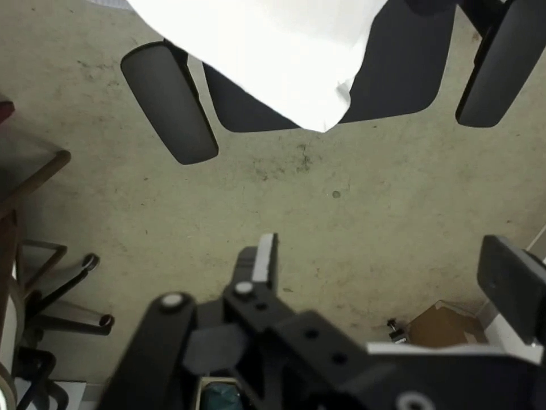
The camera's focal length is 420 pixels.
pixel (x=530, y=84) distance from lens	1396 millimeters
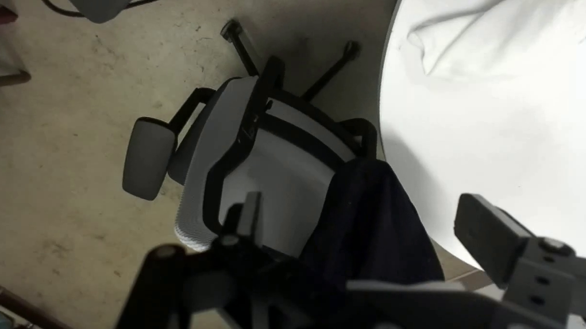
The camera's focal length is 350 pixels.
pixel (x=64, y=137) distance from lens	1595 millimeters
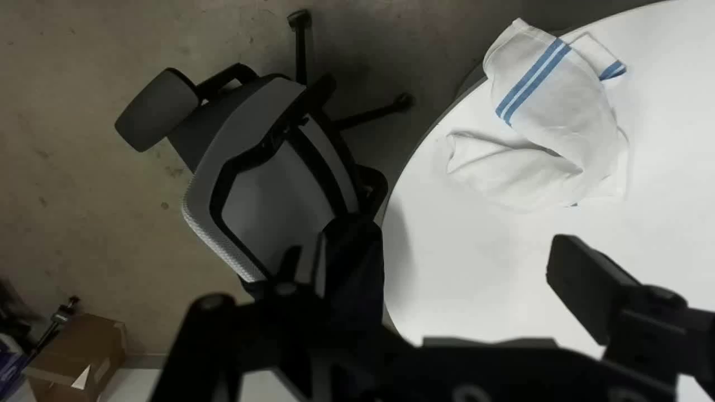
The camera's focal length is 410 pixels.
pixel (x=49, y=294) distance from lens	2424 millimeters
